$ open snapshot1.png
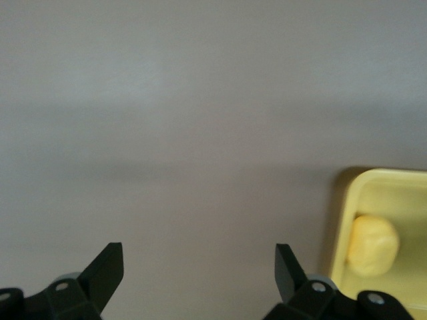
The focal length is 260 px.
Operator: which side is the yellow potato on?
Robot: right
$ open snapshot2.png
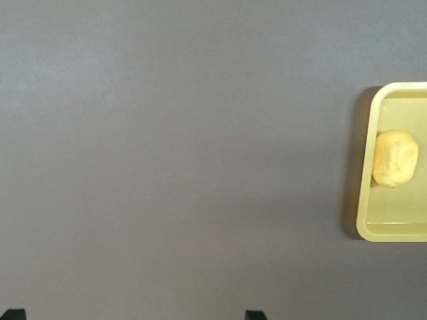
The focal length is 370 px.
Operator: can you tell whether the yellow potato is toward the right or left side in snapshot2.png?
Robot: right
